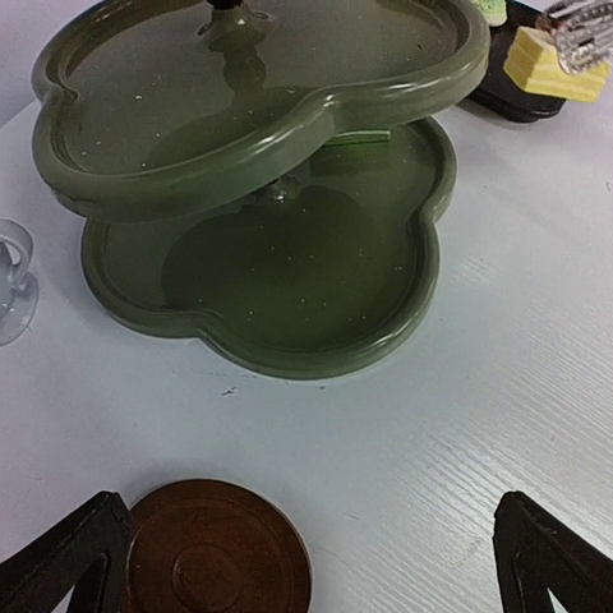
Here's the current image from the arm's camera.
In the picture, is moving to the yellow cake from the centre a move towards or away from the left edge?
Away from
If every pixel's y were replaced by height minus y, which side would the yellow cake land on, left or right?
Right
